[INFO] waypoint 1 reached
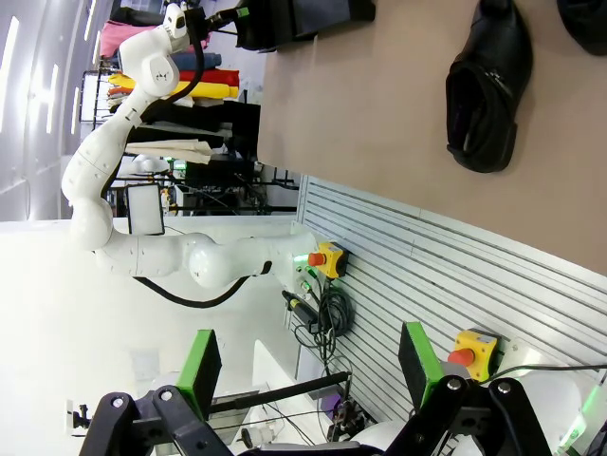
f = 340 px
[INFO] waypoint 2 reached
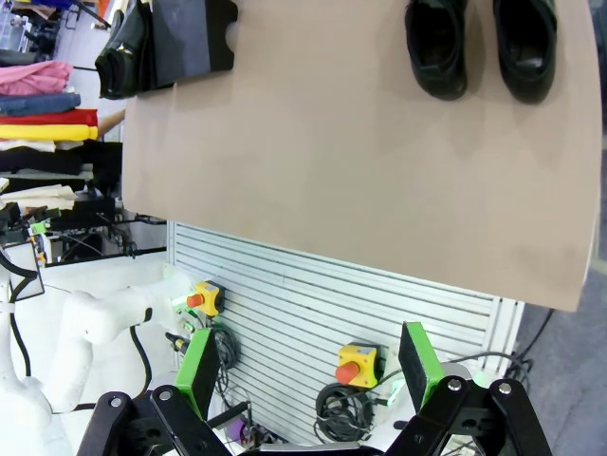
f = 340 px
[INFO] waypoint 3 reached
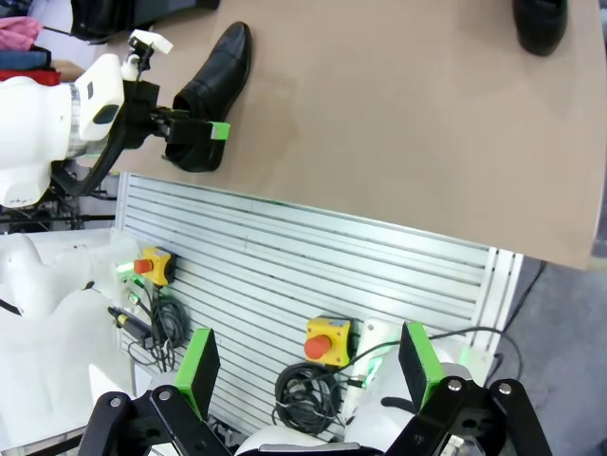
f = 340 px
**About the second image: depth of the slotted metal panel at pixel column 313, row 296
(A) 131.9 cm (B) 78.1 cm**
B

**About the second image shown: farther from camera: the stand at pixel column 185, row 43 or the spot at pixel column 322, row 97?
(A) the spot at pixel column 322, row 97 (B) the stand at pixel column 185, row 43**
B

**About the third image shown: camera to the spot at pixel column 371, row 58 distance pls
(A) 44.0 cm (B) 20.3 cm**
A

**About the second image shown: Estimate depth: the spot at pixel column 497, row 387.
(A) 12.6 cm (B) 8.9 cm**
B

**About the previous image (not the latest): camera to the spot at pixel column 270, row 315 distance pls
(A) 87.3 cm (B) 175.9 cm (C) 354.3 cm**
A

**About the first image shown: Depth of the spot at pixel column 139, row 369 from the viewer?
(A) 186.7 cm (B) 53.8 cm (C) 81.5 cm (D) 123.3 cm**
D

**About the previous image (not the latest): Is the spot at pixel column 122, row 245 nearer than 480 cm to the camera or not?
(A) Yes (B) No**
A

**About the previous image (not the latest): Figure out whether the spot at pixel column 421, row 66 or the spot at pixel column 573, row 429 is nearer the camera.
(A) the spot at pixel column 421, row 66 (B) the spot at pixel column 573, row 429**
A

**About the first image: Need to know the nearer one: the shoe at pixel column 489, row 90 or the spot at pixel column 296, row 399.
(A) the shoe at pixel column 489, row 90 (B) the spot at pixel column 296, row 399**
A

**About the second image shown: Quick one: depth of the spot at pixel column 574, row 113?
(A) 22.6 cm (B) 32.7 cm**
B

